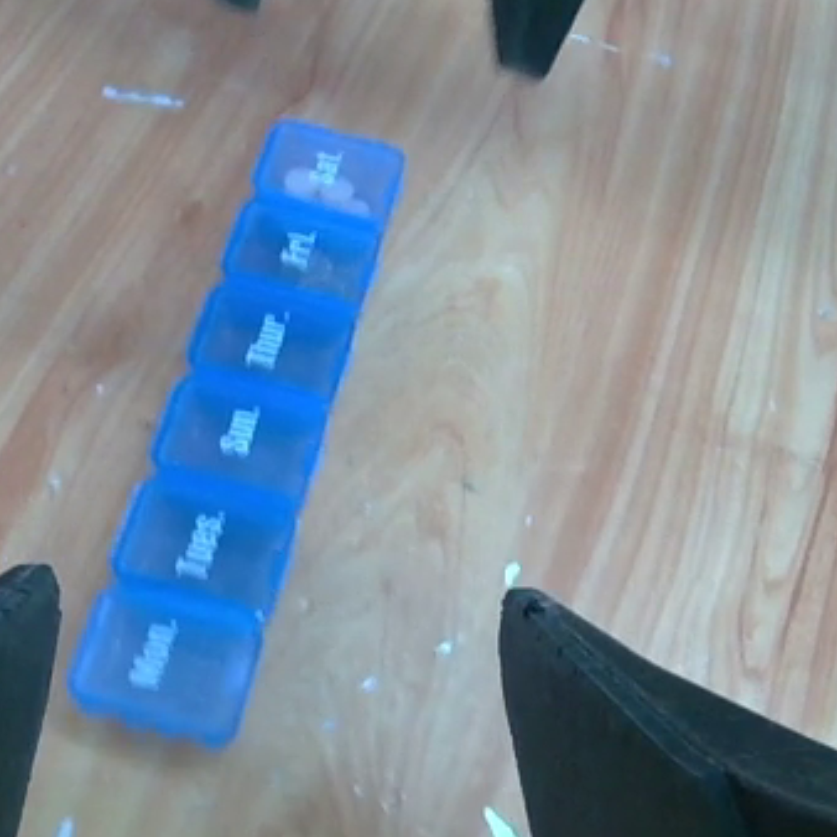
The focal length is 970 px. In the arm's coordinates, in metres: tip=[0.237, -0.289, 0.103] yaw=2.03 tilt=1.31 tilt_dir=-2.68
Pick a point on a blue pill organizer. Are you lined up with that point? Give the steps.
Blue pill organizer: at (174, 632)
Going straight down, the gripper lands at: (282, 717)
Error right in the picture ~ -0.023 m
Error up in the picture ~ 0.012 m
Picture right, in the arm's axes = (cos(yaw), sin(yaw)) = (cos(2.03), sin(2.03)) = (-0.443, 0.896)
Picture up, in the arm's axes = (-sin(yaw), cos(yaw)) = (-0.896, -0.443)
Move = error right * picture right + error up * picture up = -0.023 * (-0.443, 0.896) + 0.012 * (-0.896, -0.443) = (-0.001, -0.026) m
Target = tip + move = (0.237, -0.289) + (-0.001, -0.026) = (0.236, -0.315) m
Distance to move = sqrt((-0.001)**2 + (-0.026)**2) = 0.026 m
Lined up (within 0.02 m)? 0.026 >= 0.02, so no
